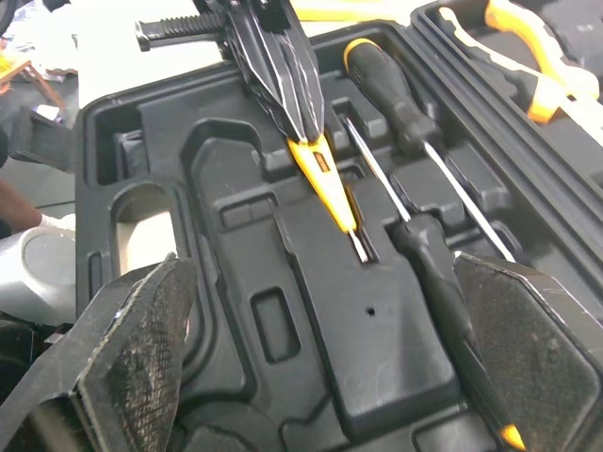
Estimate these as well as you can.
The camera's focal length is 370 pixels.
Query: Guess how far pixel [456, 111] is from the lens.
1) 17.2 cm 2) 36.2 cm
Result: 1
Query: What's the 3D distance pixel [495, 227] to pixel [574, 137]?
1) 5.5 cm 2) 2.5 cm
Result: 1
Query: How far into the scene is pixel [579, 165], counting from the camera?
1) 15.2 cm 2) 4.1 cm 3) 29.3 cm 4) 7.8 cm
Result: 1
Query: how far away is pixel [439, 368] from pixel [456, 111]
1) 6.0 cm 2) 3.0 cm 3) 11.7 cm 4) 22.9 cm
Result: 3
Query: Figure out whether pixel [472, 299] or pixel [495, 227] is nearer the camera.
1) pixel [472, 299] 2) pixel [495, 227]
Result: 1
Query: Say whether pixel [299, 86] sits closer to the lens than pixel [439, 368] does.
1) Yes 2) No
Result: 2
